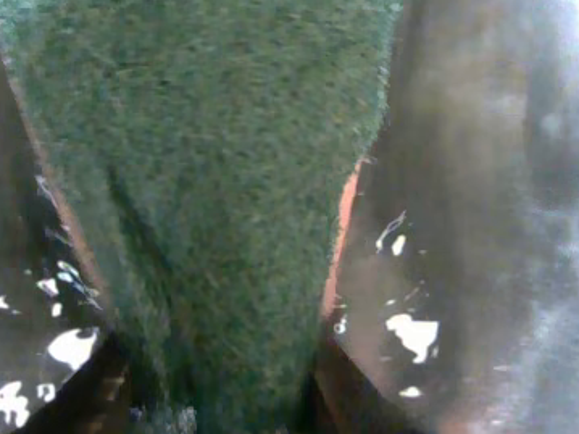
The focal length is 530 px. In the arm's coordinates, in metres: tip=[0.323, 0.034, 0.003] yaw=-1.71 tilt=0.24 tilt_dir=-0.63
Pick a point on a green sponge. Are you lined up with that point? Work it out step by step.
Green sponge: pixel (195, 2)
Going straight down, the gripper lands at: (216, 335)
Error right in the picture ≈ -0.003 m
Error up in the picture ≈ 0.058 m
Picture right, in the arm's axes = (cos(yaw), sin(yaw)) = (cos(-1.71), sin(-1.71)) = (-0.139, -0.990)
Picture up, in the arm's axes = (-sin(yaw), cos(yaw)) = (0.990, -0.139)
Move = error right · picture right + error up · picture up = -0.003 · (-0.139, -0.990) + 0.058 · (0.990, -0.139) = (0.058, -0.005) m
New position = tip + move = (0.323, 0.034) + (0.058, -0.005) = (0.381, 0.029) m
Distance to move = √(0.058² + (-0.005)²) = 0.058 m
Lined up (within 0.02 m)? 0.058 ≥ 0.02, so no
